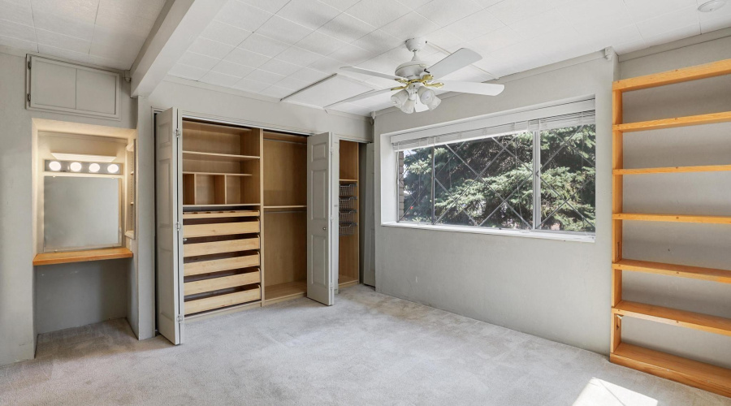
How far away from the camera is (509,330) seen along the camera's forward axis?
11.3ft

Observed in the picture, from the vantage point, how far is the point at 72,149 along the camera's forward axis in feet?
11.9

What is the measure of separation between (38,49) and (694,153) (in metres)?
4.98

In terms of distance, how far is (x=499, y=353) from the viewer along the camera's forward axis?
2941 mm

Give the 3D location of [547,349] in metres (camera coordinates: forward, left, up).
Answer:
(3.02, -1.51, -1.22)

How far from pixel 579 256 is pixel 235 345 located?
9.88 feet

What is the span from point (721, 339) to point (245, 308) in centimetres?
414

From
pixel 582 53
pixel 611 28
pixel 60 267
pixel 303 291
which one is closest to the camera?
pixel 611 28

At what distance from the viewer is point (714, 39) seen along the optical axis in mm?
2520

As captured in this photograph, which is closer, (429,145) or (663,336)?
(663,336)

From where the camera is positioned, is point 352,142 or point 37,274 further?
point 352,142

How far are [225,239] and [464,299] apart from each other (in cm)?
277

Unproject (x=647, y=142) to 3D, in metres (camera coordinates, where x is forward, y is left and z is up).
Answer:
(2.80, -2.19, 0.47)

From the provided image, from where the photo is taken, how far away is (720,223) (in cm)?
239

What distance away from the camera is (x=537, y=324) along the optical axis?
3.31 m

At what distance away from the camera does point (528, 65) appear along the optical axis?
3197mm

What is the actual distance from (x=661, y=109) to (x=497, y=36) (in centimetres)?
138

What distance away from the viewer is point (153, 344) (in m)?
3.18

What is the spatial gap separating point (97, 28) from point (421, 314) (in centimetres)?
371

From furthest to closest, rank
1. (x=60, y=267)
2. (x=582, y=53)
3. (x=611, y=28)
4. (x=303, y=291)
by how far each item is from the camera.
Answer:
(x=303, y=291) → (x=60, y=267) → (x=582, y=53) → (x=611, y=28)

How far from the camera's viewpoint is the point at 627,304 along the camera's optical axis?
280 cm

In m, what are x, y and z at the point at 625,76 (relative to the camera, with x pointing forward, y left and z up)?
(2.91, -2.09, 1.02)
